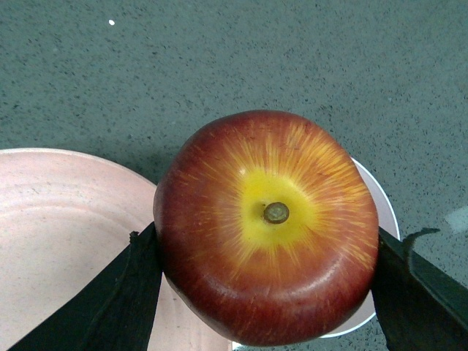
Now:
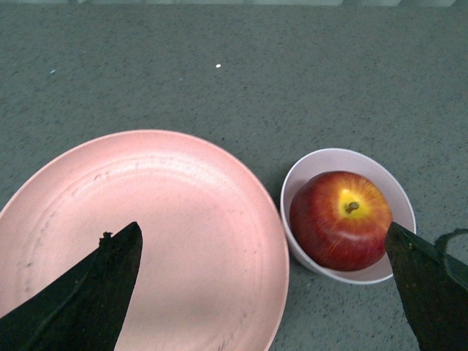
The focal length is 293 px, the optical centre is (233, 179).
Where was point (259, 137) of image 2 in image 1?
[180, 126]
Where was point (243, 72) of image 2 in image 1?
[149, 29]
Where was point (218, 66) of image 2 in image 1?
[111, 22]
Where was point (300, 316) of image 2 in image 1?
out of view
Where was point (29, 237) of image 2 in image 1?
out of view
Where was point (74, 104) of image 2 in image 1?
out of view
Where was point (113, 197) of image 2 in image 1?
out of view
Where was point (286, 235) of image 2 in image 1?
hidden
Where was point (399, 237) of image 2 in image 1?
on the gripper
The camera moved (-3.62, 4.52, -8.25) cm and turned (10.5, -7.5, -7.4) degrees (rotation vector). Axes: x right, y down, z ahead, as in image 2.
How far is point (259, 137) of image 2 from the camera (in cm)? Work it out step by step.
Match in image 1: (180, 126)
Lens distortion: small
Corrected for the turn = (180, 126) rotated by (-10.5, 7.5, 7.4) degrees = (223, 177)
Parallax in y = 177 - 137 = 40 px
Pixels from centre = 177 - 179 = -2 px
Depth = (focal length · move down - pixels from centre · move ahead) / parallax = (293 · 4.52 - (-2) · (-8.25)) / 40 = (1324.36 - 16.5) / 40 = 1307.86 / 40 = 32.7 cm
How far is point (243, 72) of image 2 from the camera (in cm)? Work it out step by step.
Match in image 1: (149, 29)
Lens distortion: small
Corrected for the turn = (149, 29) rotated by (-10.5, 7.5, 7.4) degrees = (208, 88)
Parallax in x = 208 - 243 = -35 px
Pixels from centre = 208 - 233 = -25 px
Depth = (focal length · move right - pixels from centre · move ahead) / parallax = (293 · (-3.62) - (-25) · (-8.25)) / (-35) = (-1060.66 - 206.25) / (-35) = -1266.91 / (-35) = 36.2 cm
